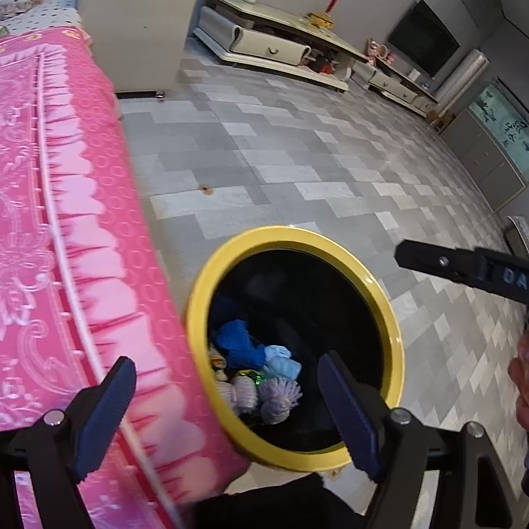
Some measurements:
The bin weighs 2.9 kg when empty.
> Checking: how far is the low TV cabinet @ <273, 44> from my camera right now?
About 142.5 cm.
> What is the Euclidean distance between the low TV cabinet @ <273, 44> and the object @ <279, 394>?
207.6 cm or so.
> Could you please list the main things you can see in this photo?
There is a bed with a frilly cover, a round bin holding small soft-looking items, some low cabinets, a wall-mounted screen and a tiled-look floor.
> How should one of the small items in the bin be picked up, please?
Reach down through the open top with the jaws apart, close them gently on one item, and lift it straight up clear of the rim.
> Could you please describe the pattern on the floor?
Grey and white rectangular blocks
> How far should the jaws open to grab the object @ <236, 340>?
I'd say 5.6 cm.
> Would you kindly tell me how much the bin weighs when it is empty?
2.9 kg
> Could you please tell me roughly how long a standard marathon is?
About 42.2 kilometres
